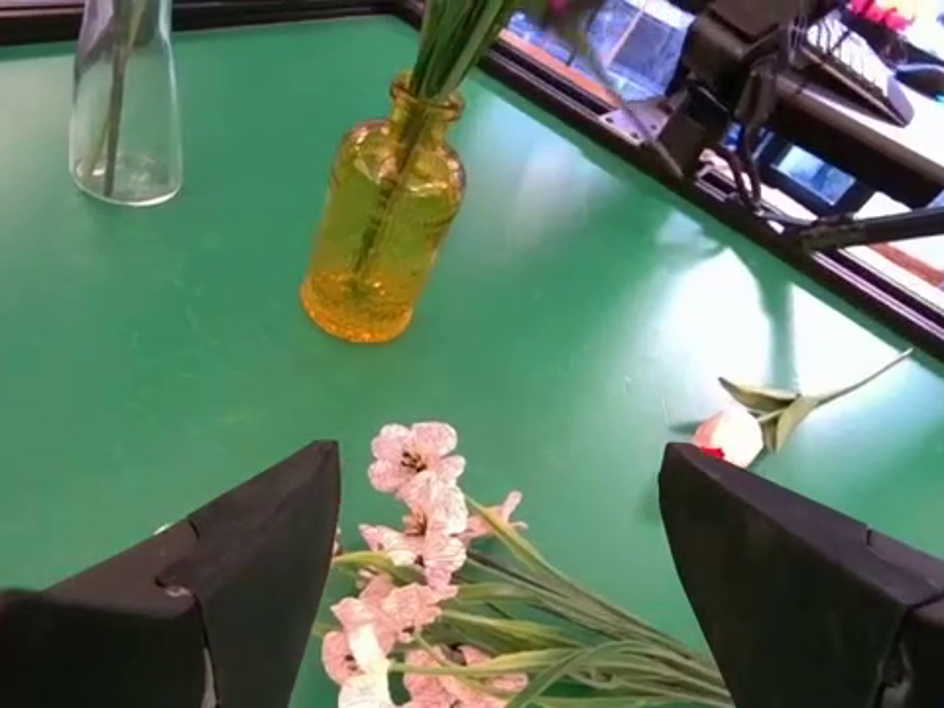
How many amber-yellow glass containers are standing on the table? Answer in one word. One
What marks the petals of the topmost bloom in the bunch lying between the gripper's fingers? The pale pink petals have fine streaks or veins, with dark specks at the center.
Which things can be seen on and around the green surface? There are glass vases holding stems, a bunch of pink flowers, a single pale flower lying on its side, black gripper fingers and a black robotic-looking arm.
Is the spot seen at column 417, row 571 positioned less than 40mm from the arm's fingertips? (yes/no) no
